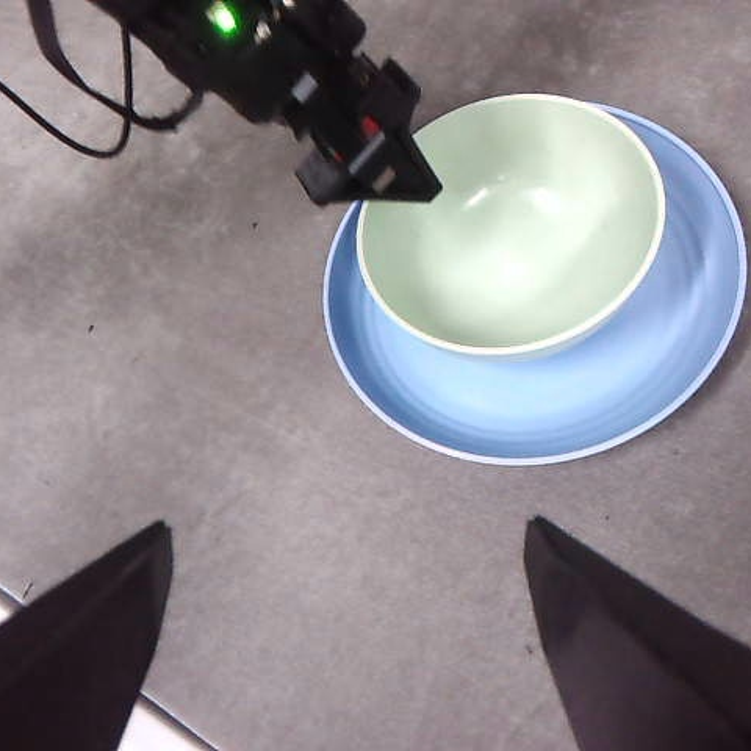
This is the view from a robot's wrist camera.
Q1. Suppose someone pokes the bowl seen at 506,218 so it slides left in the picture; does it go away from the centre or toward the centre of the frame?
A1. toward the centre

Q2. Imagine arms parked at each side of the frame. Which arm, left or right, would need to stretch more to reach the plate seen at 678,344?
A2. left

